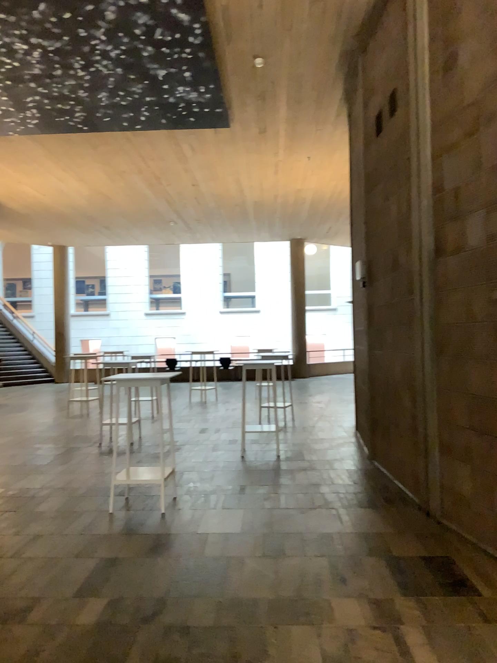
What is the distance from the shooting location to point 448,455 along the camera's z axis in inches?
166

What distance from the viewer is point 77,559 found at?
378 cm

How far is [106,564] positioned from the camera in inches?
145

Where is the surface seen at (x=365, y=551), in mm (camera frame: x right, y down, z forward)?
(795, 1529, 3820)

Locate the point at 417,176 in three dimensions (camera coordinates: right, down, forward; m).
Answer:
(1.39, -1.28, 4.62)

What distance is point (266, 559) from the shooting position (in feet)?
12.1

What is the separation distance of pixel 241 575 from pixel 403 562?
1.09 meters

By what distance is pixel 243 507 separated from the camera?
4.72m

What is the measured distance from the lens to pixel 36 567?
145 inches

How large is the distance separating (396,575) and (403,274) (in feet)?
8.41

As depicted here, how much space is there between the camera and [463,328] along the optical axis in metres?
3.93

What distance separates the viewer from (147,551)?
12.7ft

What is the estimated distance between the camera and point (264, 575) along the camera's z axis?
3463 millimetres

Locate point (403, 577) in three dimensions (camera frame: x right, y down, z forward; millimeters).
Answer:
(949, 1525, 3412)
